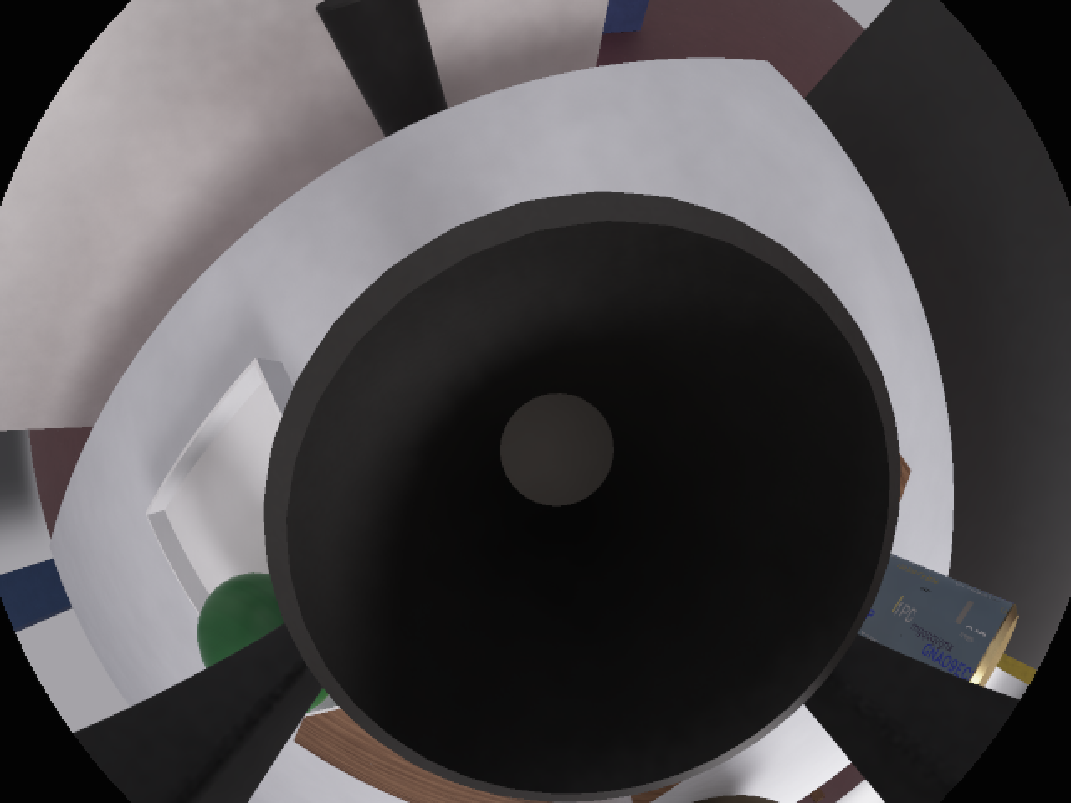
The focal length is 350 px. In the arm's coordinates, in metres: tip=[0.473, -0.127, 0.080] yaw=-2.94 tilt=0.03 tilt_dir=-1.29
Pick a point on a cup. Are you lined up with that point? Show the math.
Cup: at (583, 524)
Where the gripper would land: (542, 521)
Error right in the image: about 0.014 m
Error up in the image: about 0.006 m
Image right, in the arm's axes = (cos(yaw), sin(yaw)) = (cos(-2.94), sin(-2.94)) = (-0.980, -0.200)
Image up, in the arm's axes = (-sin(yaw), cos(yaw)) = (0.200, -0.980)
Move = error right * image right + error up * image up = 0.014 * (-0.980, -0.200) + 0.006 * (0.200, -0.980) = (-0.013, -0.009) m
Goal = tip + move = (0.473, -0.127) + (-0.013, -0.009) = (0.460, -0.136) m
Length of the move = sqrt((-0.013)^2 + (-0.009)^2) = 0.016 m
Lined up (within 0.02 m)? 0.016 < 0.02, so yes
